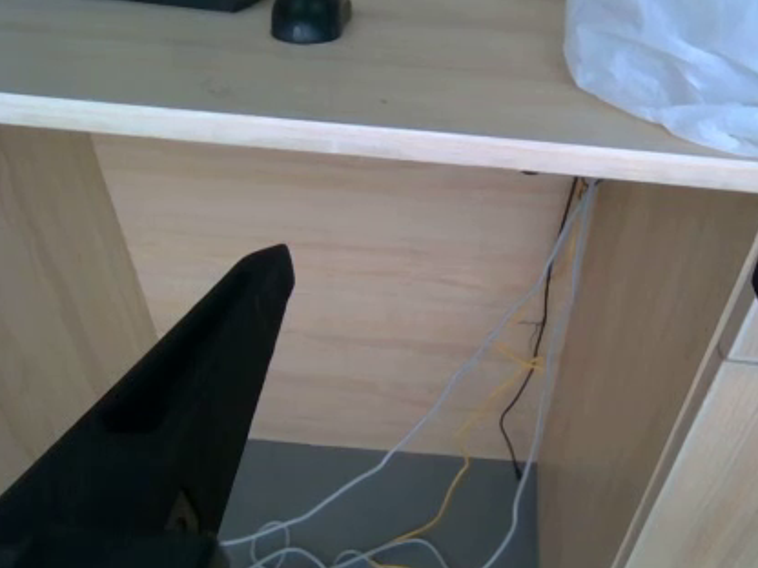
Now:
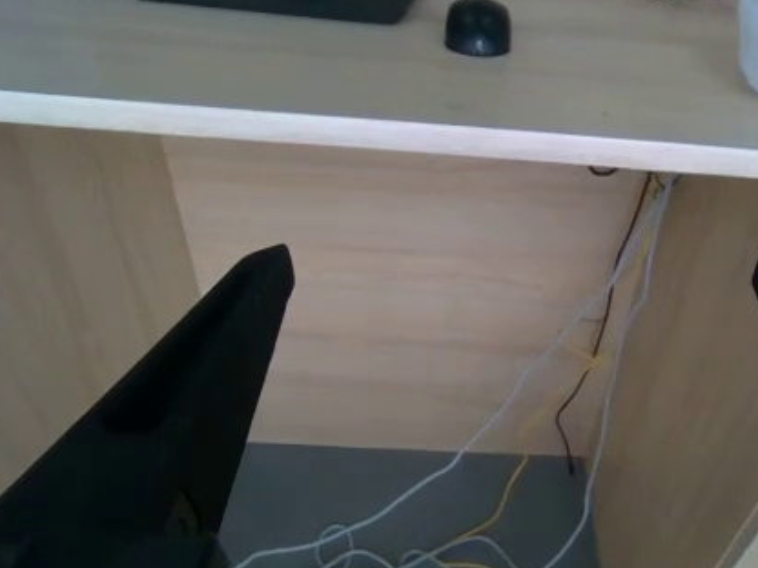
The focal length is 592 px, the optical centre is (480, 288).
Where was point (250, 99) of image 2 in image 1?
[12, 81]
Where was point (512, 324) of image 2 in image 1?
[449, 324]
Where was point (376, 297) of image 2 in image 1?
[310, 292]
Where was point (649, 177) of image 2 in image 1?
[575, 176]
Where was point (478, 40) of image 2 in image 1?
[296, 27]
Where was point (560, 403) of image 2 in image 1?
[503, 406]
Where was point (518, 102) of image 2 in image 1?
[301, 89]
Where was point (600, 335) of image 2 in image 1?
[539, 339]
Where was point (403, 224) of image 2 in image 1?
[330, 219]
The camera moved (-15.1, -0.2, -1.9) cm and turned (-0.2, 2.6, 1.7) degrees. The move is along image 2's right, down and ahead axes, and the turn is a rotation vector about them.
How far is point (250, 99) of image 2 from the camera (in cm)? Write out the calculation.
In image 1: (12, 81)
Lens distortion: small
With the camera's turn undone = (12, 81) rotated by (0.2, -2.6, -1.7) degrees = (-40, 86)
Shift in x = -40 - 250 = -290 px
Pixels from centre = -40 - 480 = -520 px
Depth = (focal length * move right - pixels from centre * move ahead) / shift = (592 * (-15.1) - (-520) * (-1.9)) / (-290) = (-8939.2 - 988) / (-290) = -9927.2 / (-290) = 34.2 cm
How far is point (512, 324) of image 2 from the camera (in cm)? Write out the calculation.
In image 1: (449, 324)
Lens distortion: small
With the camera's turn undone = (449, 324) rotated by (0.2, -2.6, -1.7) degrees = (423, 323)
Shift in x = 423 - 512 = -89 px
Pixels from centre = 423 - 480 = -57 px
Depth = (focal length * move right - pixels from centre * move ahead) / shift = (592 * (-15.1) - (-57) * (-1.9)) / (-89) = (-8939.2 - 108.3) / (-89) = -9047.5 / (-89) = 101.7 cm
